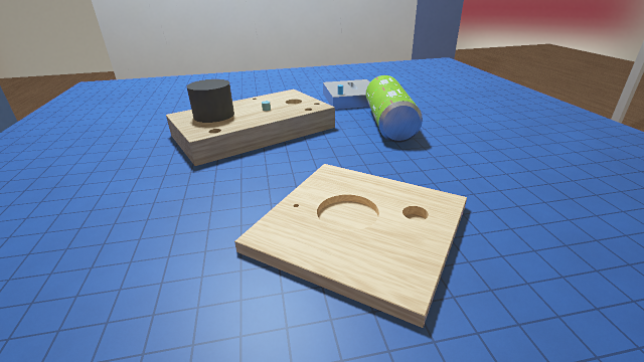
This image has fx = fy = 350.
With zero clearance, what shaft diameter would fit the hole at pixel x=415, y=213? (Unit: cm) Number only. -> 2.1
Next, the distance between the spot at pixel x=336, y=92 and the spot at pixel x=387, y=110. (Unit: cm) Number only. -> 17.0
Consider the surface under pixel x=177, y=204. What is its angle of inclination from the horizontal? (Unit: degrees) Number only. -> 0
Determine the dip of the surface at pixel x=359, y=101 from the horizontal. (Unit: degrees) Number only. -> 89
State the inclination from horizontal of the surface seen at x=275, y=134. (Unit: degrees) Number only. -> 90
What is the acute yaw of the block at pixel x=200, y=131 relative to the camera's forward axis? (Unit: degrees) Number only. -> 57
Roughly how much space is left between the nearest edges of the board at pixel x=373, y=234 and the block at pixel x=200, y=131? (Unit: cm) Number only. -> 9.9
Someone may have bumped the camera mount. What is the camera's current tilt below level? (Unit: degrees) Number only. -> 30
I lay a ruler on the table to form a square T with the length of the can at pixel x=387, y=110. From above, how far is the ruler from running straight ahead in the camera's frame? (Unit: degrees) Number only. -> 89
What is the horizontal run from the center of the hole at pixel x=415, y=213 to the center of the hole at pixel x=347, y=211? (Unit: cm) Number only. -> 5.6
